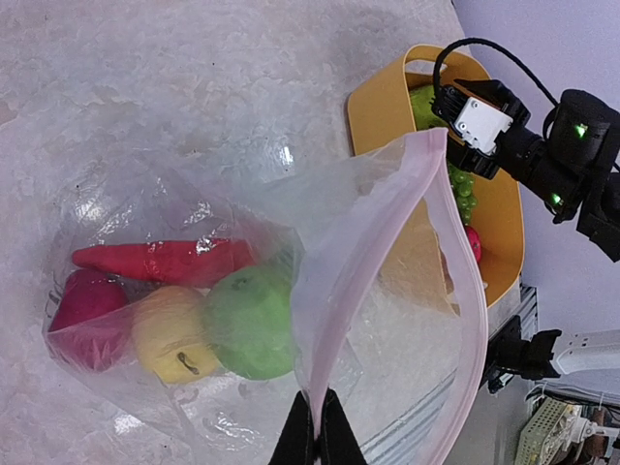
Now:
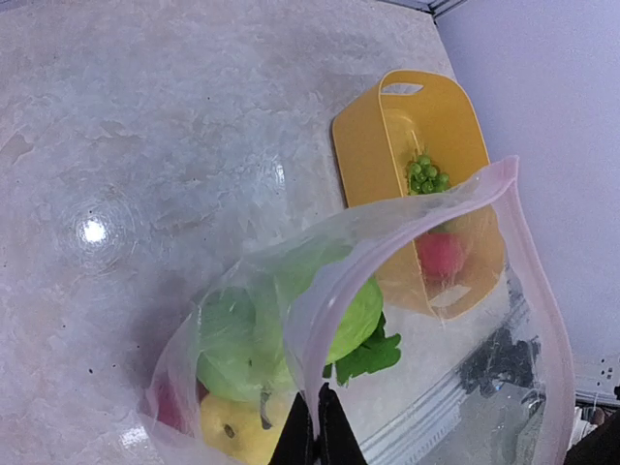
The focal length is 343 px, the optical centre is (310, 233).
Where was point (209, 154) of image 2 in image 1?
[212, 124]
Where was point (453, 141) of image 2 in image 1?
hidden
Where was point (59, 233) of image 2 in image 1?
[42, 210]
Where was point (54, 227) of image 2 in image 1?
[37, 203]
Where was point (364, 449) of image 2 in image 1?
[370, 448]
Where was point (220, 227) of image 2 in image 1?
[222, 205]
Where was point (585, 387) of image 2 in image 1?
[591, 386]
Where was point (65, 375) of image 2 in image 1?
[48, 368]
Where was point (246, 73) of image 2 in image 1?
[255, 39]
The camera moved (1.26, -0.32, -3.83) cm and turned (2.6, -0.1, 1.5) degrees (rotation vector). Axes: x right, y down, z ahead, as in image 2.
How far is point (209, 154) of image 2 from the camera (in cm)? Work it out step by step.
In image 1: (212, 124)
Lens distortion: too large to triangulate
Depth ≈ 36.7 cm
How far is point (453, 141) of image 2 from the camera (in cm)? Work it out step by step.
In image 1: hidden, so can't triangulate
Depth ≈ 48.9 cm
